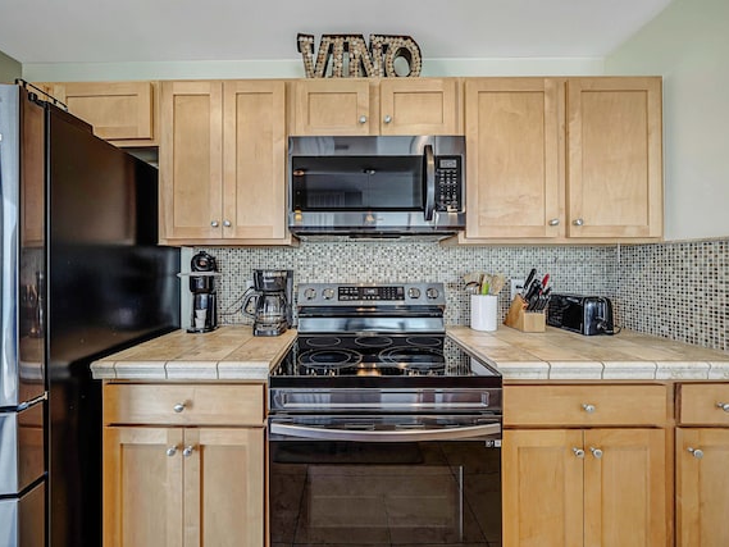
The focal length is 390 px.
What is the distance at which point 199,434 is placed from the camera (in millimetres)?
1385

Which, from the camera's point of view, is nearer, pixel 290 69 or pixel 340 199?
pixel 340 199

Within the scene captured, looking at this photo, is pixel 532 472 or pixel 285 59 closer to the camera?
pixel 532 472

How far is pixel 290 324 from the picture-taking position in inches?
84.4

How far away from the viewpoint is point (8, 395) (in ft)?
3.87

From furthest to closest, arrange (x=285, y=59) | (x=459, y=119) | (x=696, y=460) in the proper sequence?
(x=285, y=59) → (x=459, y=119) → (x=696, y=460)

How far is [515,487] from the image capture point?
4.36 feet

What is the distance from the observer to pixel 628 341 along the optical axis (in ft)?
5.51

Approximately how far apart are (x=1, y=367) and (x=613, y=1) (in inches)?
101

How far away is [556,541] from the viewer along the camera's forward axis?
1326 millimetres

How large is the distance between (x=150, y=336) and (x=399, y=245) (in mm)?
1298

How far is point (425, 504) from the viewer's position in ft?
4.33

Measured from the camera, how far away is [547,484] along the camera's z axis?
52.3 inches

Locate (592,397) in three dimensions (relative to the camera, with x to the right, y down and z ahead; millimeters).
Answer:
(787, 428, 1331)

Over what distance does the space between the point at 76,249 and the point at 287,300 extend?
3.13 ft

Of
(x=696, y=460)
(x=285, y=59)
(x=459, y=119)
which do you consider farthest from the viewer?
(x=285, y=59)

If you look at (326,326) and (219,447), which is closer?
(219,447)

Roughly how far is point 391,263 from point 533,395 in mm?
1021

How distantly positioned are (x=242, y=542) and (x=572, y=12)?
248cm

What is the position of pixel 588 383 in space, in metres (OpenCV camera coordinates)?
(0.78, 0.38, 1.34)

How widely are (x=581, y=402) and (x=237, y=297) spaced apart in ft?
5.51

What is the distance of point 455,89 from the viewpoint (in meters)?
1.76

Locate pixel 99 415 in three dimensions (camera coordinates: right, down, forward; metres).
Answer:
(-0.98, 0.53, 1.48)
